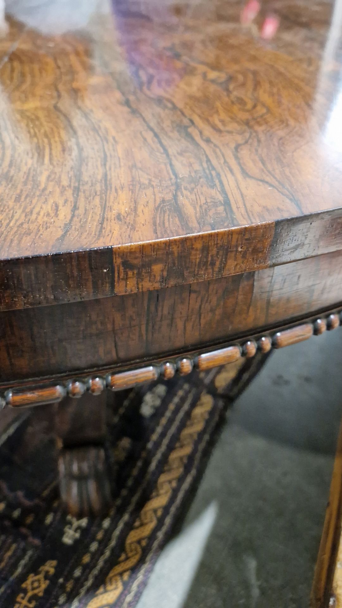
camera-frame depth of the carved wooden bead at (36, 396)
~46.0 centimetres

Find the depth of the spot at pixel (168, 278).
~43.1 centimetres

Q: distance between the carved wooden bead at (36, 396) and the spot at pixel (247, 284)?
~16.0 centimetres

